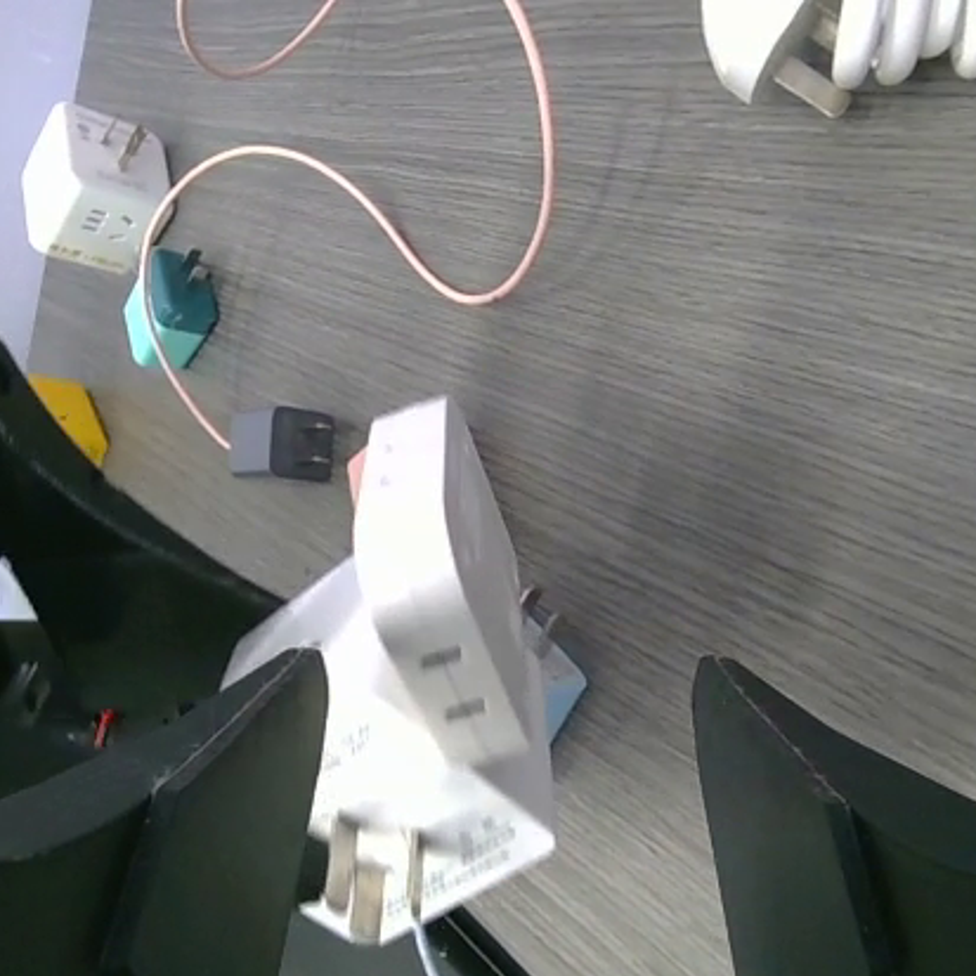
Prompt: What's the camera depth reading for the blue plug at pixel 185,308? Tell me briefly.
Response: About 0.439 meters from the camera.

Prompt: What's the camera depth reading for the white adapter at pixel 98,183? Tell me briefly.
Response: About 0.464 meters from the camera.

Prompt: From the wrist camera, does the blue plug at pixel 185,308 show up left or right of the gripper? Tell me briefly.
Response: Easy: left.

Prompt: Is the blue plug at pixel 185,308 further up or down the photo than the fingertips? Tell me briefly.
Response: The blue plug at pixel 185,308 is further up in the photo.

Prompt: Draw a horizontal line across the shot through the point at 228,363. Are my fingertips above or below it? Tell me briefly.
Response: In the shot, the fingertips are below the point at 228,363.

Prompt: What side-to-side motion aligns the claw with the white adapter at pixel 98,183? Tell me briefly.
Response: Close to 0.214 meters to the left.

